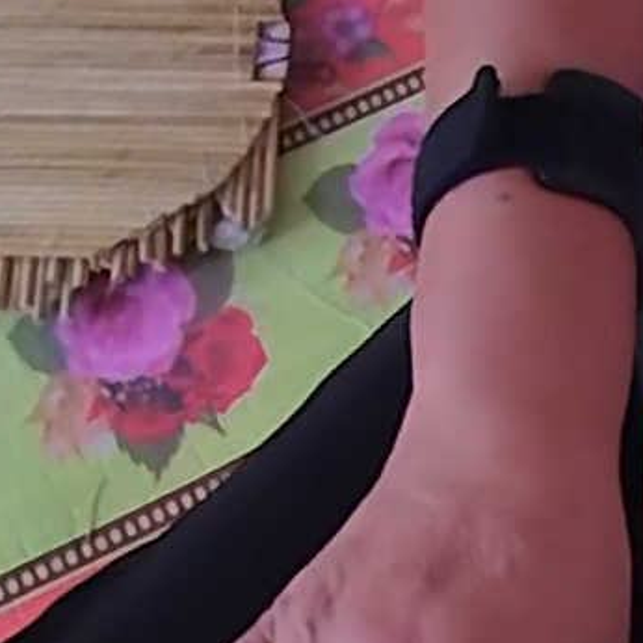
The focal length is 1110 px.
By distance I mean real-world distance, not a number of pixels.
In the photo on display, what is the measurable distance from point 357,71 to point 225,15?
102mm

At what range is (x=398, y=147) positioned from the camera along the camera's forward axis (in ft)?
2.71

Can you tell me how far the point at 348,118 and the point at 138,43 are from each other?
0.16 meters

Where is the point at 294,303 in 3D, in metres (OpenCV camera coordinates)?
(-0.017, -0.011, 0.785)

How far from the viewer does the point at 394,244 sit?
0.79 m

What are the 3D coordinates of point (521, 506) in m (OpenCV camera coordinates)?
(0.047, 0.043, 0.254)

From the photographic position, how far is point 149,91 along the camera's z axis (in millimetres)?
840

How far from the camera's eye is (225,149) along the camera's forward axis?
0.81 metres

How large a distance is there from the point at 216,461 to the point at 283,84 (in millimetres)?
277

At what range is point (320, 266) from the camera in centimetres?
80.2

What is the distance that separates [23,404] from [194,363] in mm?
126

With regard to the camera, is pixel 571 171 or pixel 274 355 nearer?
pixel 571 171

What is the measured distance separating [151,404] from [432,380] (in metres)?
0.51

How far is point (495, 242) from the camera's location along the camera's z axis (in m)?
0.29

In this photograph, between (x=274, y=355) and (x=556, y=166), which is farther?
(x=274, y=355)

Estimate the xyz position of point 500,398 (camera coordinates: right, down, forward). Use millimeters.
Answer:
(44, 19, 272)

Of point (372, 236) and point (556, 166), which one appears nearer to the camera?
point (556, 166)

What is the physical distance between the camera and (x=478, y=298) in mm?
284

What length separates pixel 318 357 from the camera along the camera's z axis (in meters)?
0.74

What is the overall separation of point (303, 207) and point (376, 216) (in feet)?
0.17

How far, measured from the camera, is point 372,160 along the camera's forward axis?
0.82m
